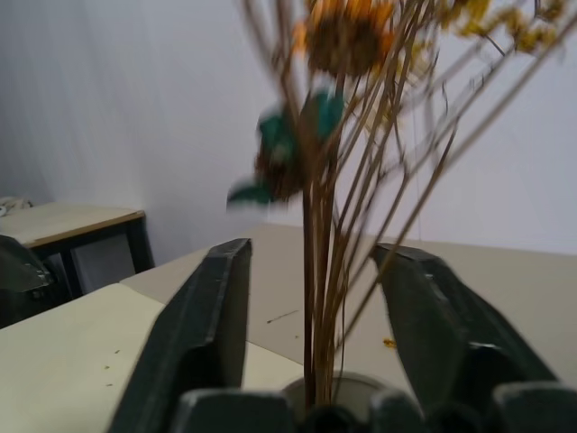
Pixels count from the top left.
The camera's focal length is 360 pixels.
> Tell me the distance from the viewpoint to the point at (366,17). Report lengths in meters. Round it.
~0.12 meters
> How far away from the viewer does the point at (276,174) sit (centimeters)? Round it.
~12 centimeters
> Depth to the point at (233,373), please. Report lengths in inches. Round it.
~3 inches
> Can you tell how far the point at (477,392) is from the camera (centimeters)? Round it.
~7 centimeters
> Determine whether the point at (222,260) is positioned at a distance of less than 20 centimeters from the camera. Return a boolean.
True
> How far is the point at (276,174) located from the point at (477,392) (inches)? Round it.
~3 inches
